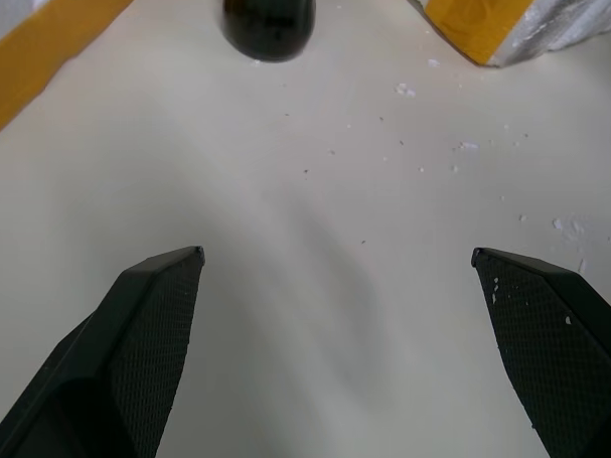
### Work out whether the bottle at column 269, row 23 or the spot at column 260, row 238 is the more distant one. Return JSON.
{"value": "bottle at column 269, row 23"}

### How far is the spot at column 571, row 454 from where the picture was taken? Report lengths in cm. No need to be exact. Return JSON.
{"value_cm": 7}

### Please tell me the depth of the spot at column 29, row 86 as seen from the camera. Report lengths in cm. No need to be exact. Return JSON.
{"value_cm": 19}

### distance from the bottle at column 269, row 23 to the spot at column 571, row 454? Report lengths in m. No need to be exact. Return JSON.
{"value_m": 0.23}

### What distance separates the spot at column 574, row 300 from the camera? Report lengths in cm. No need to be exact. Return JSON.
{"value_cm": 7}

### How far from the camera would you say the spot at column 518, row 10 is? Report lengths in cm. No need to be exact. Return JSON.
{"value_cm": 25}

